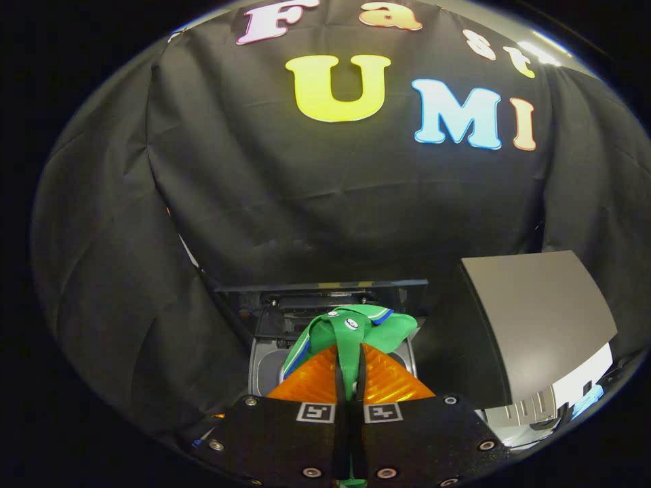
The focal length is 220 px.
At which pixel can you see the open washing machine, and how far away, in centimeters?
(268, 366), 43.7 centimeters

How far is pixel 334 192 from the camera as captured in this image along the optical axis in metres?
0.740

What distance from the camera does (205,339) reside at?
0.717 m

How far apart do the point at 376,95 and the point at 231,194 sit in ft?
1.956

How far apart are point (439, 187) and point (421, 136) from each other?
9.31 inches

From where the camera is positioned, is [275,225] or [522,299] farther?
[275,225]

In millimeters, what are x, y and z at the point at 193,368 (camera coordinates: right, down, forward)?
(-537, 529, 609)

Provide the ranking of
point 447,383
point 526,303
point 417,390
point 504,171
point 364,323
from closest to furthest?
point 417,390, point 364,323, point 526,303, point 447,383, point 504,171

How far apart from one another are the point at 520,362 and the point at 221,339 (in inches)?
39.17

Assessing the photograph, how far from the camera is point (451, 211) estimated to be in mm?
793

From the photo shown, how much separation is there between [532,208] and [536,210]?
0.029 meters

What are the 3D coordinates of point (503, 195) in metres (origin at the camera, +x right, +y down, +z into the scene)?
(0.776, -0.264, 0.731)

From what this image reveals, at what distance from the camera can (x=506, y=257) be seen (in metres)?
0.329

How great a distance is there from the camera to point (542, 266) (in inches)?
11.41

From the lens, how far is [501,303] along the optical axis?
25.1cm

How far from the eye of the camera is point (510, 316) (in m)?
0.229

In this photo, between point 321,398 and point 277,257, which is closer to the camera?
point 321,398

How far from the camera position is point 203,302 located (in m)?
0.749
